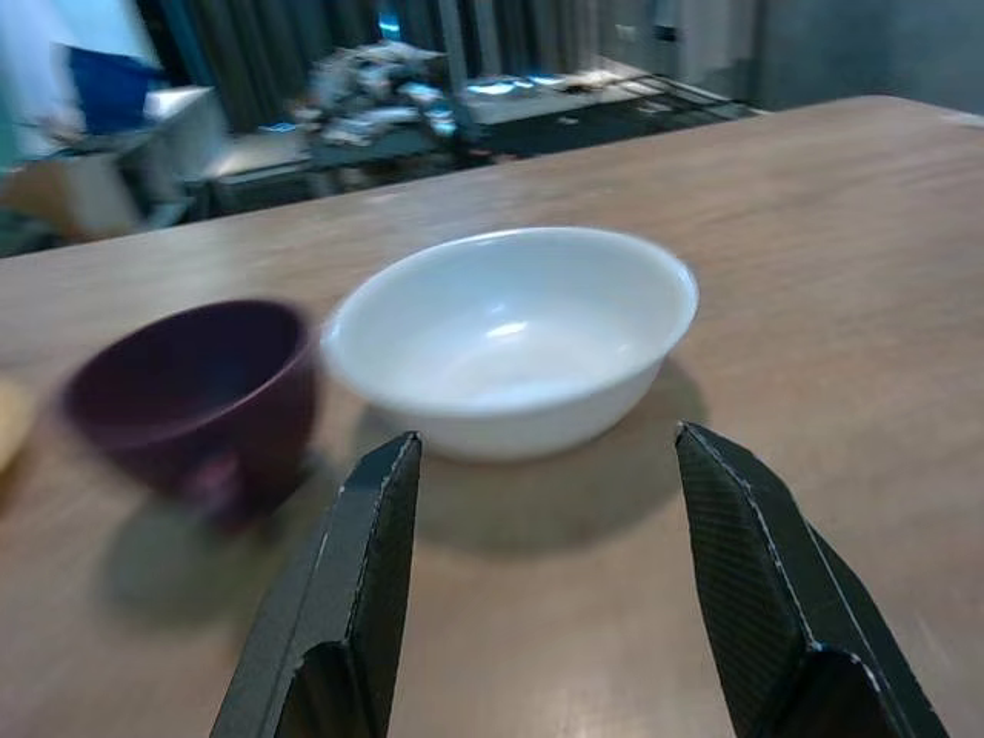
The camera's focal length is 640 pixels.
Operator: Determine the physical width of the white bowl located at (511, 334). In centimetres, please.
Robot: 13.6
